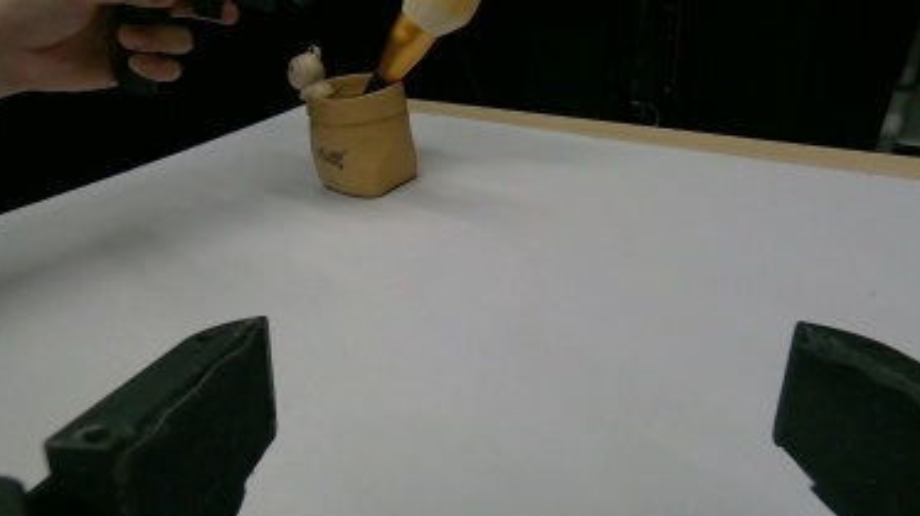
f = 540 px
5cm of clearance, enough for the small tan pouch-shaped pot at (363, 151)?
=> No.
